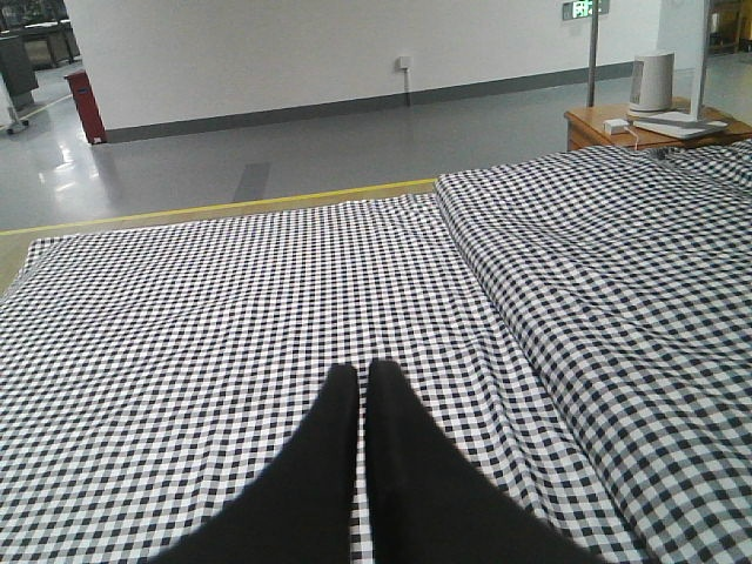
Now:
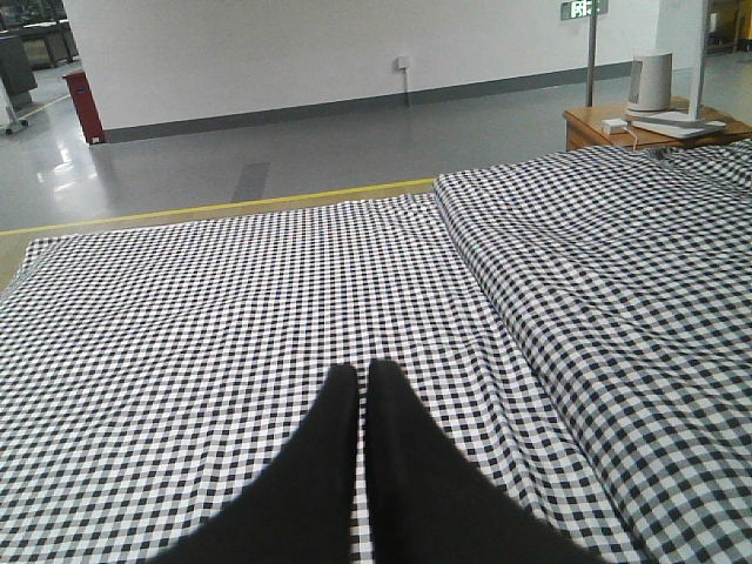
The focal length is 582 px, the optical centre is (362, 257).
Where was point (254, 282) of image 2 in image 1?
[255, 282]
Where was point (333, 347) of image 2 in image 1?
[334, 346]
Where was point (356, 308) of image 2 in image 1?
[357, 308]
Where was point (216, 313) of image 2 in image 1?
[218, 313]
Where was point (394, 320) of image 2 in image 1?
[395, 319]
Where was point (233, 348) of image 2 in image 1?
[234, 348]
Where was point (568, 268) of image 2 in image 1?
[569, 268]
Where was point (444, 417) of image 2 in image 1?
[445, 417]
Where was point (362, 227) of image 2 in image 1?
[363, 227]
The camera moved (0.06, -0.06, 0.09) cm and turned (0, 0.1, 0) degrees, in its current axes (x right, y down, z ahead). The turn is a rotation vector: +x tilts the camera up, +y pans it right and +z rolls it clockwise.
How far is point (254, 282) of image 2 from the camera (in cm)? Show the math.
In image 1: (255, 282)
Lens distortion: small
Corrected for the turn = (255, 282) rotated by (0, -0.1, 0) degrees = (254, 282)
Shift in x = 254 - 254 = 0 px, too small to triangulate
Depth: about 115.8 cm
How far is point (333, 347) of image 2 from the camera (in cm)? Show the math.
In image 1: (334, 346)
Lens distortion: small
Corrected for the turn = (334, 346) rotated by (0, -0.1, 0) degrees = (333, 346)
Shift in y = 346 - 347 = -1 px, too small to triangulate
Depth: about 92.3 cm
